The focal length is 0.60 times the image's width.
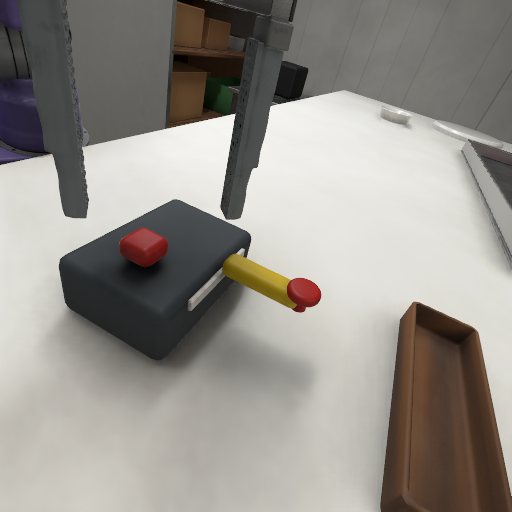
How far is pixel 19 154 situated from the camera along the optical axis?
582 millimetres

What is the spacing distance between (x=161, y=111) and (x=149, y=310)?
2.121 m

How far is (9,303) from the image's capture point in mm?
226

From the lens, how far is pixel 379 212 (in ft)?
1.705

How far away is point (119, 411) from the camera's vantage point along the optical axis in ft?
0.612

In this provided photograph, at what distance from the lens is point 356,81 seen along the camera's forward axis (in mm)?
2688

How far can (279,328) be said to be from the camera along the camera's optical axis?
0.877 feet

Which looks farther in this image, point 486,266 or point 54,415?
point 486,266

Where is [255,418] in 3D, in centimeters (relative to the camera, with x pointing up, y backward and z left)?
(-10.4, -20.2, 0.0)

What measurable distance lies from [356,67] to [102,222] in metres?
2.961

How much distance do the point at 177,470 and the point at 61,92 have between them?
194 millimetres

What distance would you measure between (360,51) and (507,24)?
97.0 centimetres

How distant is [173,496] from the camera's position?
0.161 m

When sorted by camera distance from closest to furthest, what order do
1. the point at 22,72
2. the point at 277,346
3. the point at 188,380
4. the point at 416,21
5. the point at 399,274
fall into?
1. the point at 188,380
2. the point at 277,346
3. the point at 399,274
4. the point at 22,72
5. the point at 416,21

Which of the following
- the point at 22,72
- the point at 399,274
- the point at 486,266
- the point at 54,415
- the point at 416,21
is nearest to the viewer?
the point at 54,415

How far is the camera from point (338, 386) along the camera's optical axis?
0.235 metres

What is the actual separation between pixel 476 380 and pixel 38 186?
463 millimetres

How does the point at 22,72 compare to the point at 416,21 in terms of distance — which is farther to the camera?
the point at 416,21

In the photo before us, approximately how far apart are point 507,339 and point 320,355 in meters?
0.223

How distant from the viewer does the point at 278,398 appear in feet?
0.710

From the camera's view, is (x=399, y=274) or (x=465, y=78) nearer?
(x=399, y=274)

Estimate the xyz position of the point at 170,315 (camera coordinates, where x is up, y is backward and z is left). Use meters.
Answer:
(-0.037, -0.193, 0.053)

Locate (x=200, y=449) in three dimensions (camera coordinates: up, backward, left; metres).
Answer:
(-0.111, -0.180, 0.032)
